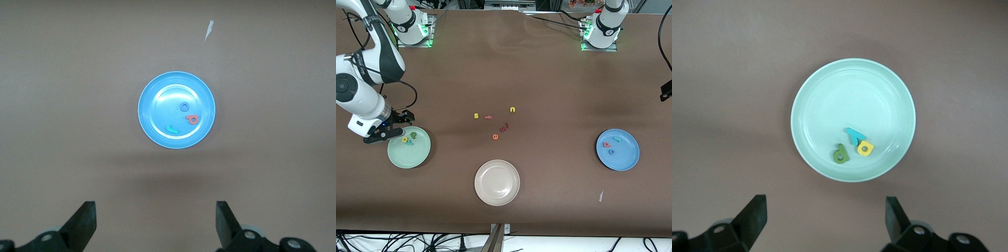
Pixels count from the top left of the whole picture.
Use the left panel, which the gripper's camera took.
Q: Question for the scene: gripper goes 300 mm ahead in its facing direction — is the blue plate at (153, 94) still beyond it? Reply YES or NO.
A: YES
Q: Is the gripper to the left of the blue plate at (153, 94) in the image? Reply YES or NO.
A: NO
